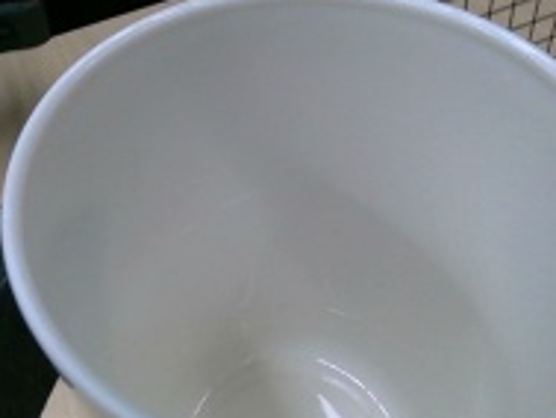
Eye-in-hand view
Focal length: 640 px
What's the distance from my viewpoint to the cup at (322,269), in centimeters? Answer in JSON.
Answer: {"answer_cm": 11.2}
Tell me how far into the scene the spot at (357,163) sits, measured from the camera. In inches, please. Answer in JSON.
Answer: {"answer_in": 3.7}
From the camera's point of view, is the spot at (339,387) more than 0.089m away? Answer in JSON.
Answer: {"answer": true}
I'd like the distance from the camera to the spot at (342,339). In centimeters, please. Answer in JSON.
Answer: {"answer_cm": 12.3}
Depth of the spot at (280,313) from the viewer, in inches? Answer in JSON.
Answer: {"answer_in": 4.8}
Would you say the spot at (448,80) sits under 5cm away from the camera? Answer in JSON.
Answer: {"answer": false}
